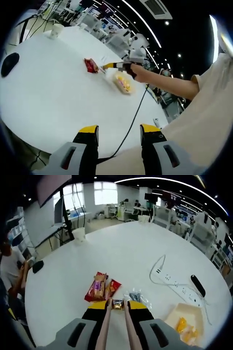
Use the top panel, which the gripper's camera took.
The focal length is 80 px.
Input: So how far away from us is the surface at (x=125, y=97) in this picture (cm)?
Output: 49.5 centimeters.
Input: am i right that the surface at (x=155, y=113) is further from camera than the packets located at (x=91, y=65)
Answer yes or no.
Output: Yes.
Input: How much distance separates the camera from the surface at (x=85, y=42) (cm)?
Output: 53.2 centimeters.
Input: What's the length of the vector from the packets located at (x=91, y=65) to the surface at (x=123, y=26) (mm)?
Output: 6147 millimeters.
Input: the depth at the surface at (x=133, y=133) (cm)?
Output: 34.5 centimeters.
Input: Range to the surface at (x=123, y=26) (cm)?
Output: 439.5 centimeters.
